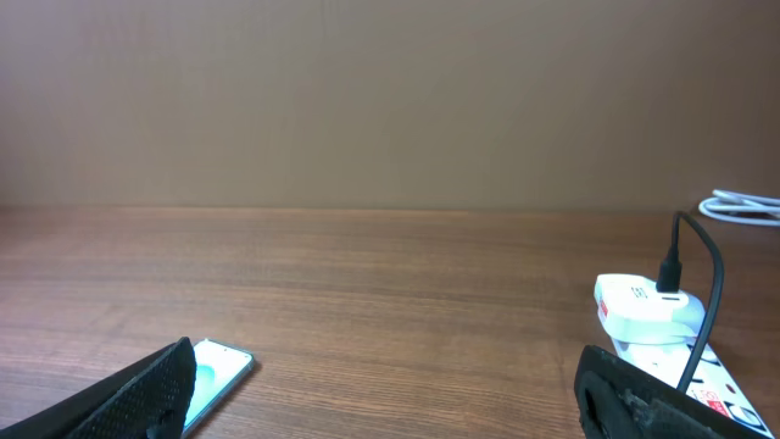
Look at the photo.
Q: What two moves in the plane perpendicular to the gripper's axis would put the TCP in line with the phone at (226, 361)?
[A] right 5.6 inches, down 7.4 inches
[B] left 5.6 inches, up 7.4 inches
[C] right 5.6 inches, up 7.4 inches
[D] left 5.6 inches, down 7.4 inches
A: [D]
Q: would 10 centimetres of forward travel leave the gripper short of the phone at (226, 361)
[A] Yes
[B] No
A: [A]
